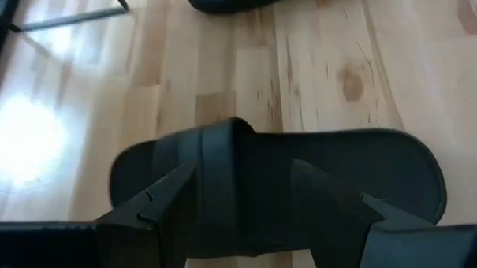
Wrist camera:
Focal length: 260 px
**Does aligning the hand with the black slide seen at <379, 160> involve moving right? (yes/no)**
Yes.

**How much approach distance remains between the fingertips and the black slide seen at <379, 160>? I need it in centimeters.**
7.3 centimetres.

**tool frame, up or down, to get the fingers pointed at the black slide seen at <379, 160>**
Down.

